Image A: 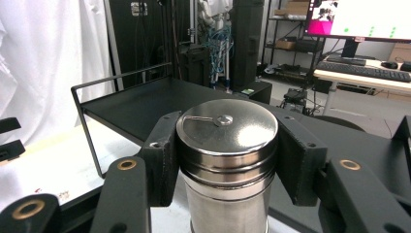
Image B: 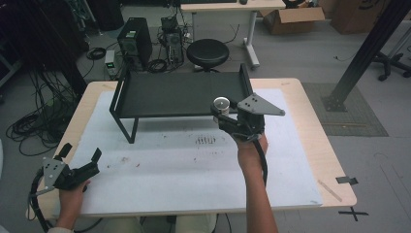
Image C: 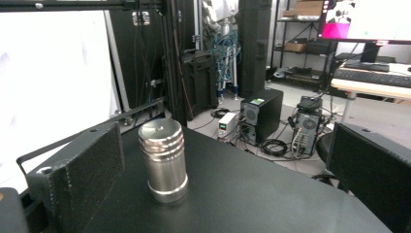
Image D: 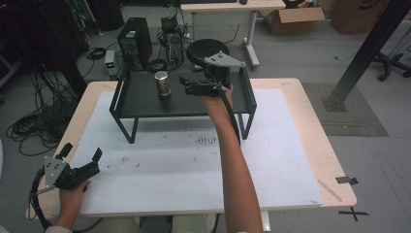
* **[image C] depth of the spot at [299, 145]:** 154.5 cm
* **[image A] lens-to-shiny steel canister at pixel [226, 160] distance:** 6.8 cm
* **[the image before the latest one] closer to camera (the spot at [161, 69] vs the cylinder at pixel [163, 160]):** the cylinder at pixel [163, 160]
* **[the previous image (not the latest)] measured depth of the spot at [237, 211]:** 20.7 cm
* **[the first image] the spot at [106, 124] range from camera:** 31.3 cm
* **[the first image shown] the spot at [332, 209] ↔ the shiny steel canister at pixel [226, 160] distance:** 3.5 cm
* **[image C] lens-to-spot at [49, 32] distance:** 134.4 cm
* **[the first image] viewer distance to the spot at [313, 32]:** 142.0 cm
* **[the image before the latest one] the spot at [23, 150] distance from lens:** 142.3 cm
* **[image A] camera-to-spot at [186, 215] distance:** 33.3 cm
